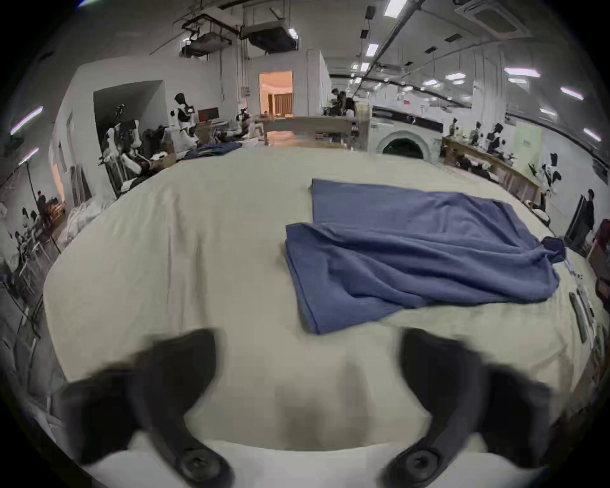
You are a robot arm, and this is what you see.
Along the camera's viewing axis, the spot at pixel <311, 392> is 10.9 centimetres out.
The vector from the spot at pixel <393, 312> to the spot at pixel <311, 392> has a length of 10.6 centimetres.
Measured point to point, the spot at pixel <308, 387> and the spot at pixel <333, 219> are 22.4 centimetres apart.
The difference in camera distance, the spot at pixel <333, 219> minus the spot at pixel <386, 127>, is -73.9 centimetres.
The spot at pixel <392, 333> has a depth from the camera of 14.0 centimetres.
